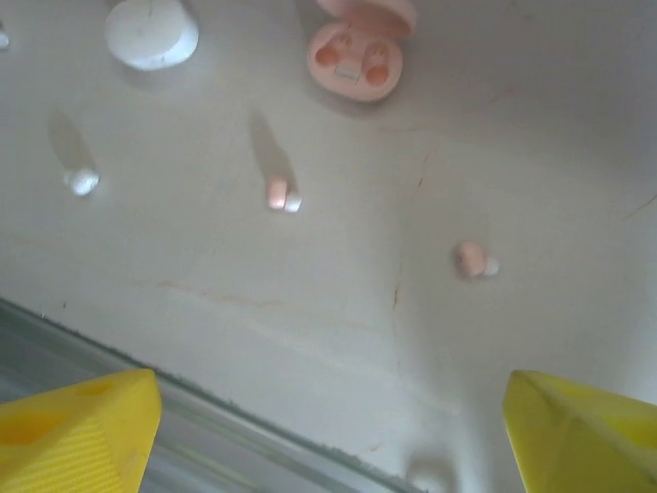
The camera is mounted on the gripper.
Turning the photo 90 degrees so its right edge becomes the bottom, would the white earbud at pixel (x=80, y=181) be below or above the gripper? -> Above.
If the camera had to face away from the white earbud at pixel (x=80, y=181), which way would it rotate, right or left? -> Right.
